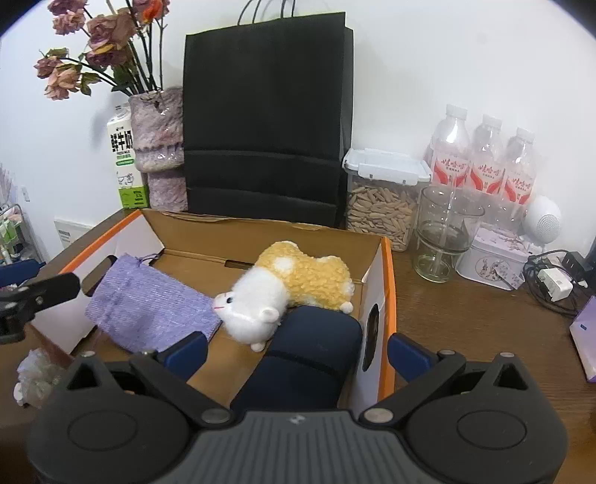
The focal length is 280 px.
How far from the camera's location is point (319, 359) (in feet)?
0.682

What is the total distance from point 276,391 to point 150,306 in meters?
0.170

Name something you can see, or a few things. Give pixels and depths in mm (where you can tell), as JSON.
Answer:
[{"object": "white lid", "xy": [391, 167], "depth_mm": 327}, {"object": "empty clear glass", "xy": [443, 235]}, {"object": "dark navy rounded case", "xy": [308, 357], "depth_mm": 209}]

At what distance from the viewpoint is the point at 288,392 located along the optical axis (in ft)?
0.605

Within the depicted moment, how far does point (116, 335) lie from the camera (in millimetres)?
235

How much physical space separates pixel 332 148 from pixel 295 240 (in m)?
0.129

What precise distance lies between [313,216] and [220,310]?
207 millimetres

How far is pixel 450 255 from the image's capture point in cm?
32.9

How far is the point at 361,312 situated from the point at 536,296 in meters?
0.301

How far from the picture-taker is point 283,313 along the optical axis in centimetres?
25.3

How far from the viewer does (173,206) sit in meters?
0.479

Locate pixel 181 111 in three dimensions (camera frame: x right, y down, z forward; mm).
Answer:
(-198, -268, 385)

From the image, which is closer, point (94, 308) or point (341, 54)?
point (94, 308)

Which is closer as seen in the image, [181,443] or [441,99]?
[181,443]

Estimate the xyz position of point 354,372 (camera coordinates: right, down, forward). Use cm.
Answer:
(4.8, 8.9, 22.5)

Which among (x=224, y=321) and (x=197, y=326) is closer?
(x=224, y=321)

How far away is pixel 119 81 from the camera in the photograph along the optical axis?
33.0 centimetres

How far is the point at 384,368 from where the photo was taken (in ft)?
0.531
